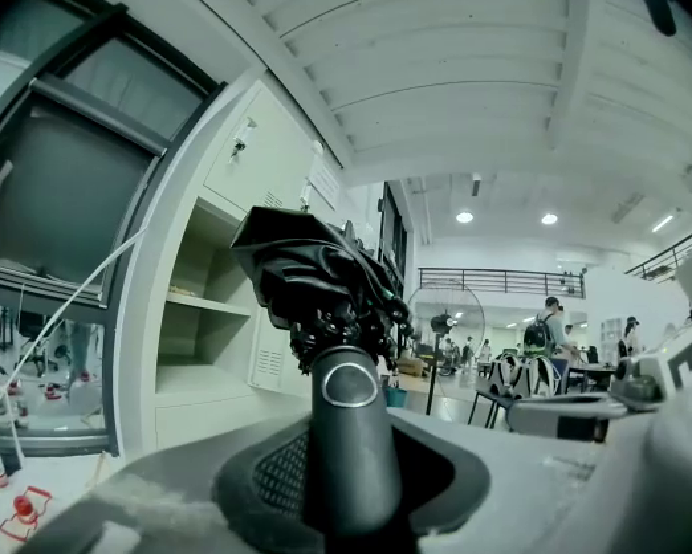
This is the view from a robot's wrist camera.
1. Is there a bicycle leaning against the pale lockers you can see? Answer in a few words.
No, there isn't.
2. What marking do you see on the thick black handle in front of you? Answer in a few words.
A silver oval ring
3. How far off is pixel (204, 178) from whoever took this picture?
15.3 in.
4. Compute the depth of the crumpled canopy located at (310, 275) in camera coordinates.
4.1 in.
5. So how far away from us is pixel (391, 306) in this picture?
4.5 in.
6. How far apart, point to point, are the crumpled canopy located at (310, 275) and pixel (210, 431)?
20.5 in.
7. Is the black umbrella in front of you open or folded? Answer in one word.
Folded
